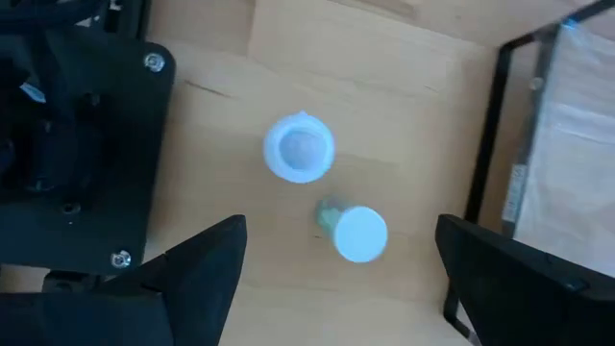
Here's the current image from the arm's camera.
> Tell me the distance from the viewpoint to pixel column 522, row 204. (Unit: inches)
7.2 inches, roughly.
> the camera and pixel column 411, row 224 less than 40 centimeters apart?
Yes.
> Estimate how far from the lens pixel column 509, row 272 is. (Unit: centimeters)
Its depth is about 7.0 centimeters.
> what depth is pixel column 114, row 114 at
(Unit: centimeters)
Maybe 15.7 centimeters.
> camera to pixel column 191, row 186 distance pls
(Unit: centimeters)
Pixel column 191, row 186 sits about 19.4 centimeters away.
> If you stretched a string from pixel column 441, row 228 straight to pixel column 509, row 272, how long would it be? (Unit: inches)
Approximately 1.3 inches.
